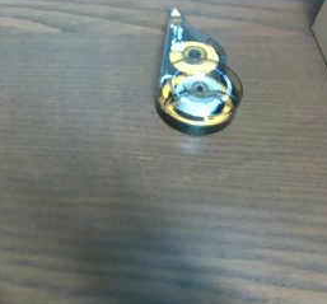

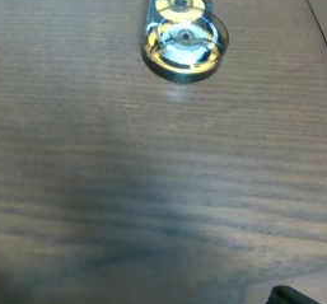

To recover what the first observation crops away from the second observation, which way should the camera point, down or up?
down
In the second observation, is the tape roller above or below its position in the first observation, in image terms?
above
